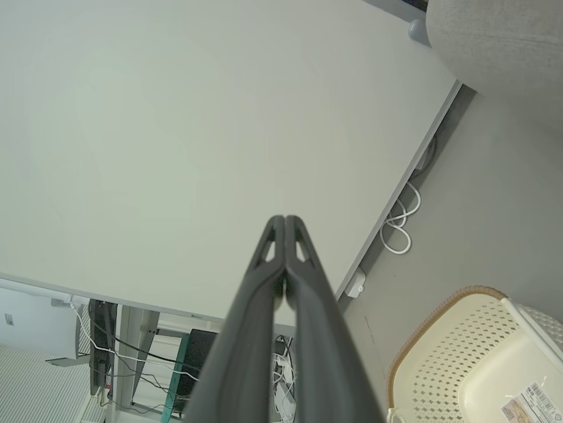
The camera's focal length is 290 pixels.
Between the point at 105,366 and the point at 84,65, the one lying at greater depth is the point at 105,366.
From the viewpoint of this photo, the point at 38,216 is 75.6 cm away.
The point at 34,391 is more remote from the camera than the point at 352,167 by 125.6 cm.
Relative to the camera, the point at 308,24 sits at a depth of 58.3 cm.
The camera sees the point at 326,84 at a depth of 64.2 cm.
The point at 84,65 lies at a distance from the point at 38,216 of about 42.9 cm.
